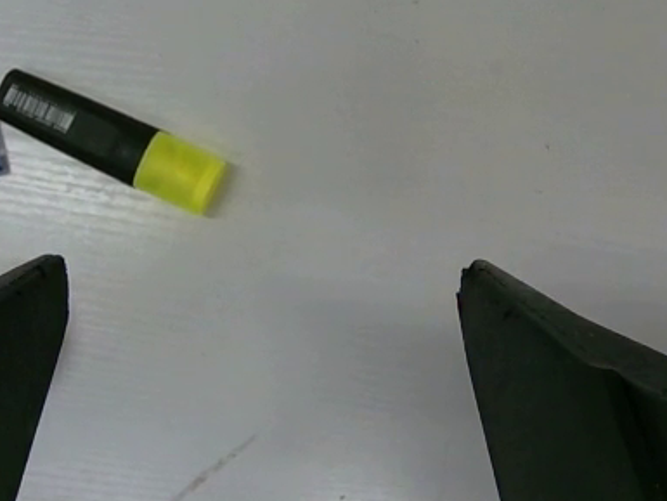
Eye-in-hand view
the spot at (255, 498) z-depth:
30 centimetres.
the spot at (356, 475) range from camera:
31 centimetres.
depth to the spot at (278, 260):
30 centimetres.
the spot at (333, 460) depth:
31 centimetres.
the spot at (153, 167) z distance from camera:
28 centimetres.
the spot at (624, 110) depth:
31 centimetres.
